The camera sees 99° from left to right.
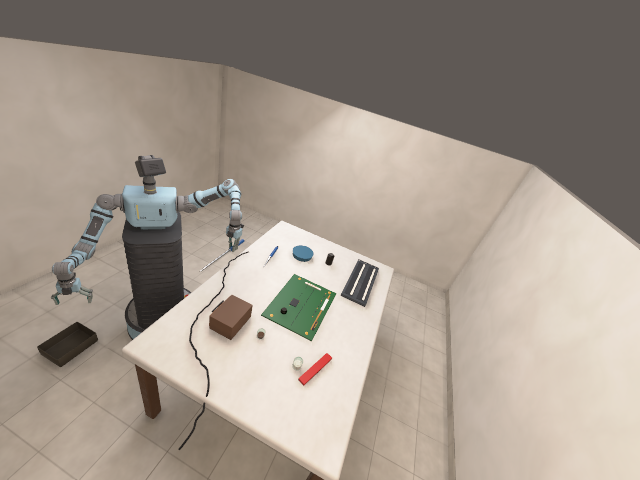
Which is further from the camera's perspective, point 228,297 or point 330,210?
point 330,210

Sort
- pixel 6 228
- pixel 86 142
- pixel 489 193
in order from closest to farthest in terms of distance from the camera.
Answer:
pixel 6 228 → pixel 86 142 → pixel 489 193

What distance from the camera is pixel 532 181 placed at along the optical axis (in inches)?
102.34

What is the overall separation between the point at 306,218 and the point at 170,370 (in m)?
2.838

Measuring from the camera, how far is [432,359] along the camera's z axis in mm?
2741

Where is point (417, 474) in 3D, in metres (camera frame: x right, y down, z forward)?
(0.671, 1.614, 1.901)

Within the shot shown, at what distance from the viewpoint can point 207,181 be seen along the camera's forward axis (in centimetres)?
403.0

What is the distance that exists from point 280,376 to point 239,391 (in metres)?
0.216

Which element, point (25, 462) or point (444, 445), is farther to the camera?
point (444, 445)

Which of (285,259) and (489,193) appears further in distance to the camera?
(489,193)

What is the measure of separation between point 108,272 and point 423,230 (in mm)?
3436

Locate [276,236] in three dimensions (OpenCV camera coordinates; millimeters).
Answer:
(-396, -32, 2511)

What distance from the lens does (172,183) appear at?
3431 mm

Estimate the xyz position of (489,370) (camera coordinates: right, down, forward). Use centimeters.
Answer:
(122.8, 94.6, 200.2)

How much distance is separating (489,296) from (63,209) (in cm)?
383.0

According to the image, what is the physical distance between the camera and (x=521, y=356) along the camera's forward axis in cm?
173.4

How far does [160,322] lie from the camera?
154.8 centimetres

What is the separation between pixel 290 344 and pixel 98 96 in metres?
2.563

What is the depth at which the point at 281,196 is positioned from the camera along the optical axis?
3962mm

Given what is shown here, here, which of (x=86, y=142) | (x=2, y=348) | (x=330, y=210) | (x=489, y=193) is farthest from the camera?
(x=330, y=210)

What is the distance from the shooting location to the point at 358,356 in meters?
1.677

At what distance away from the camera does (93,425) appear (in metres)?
1.700

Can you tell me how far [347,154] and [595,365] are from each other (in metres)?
2.799
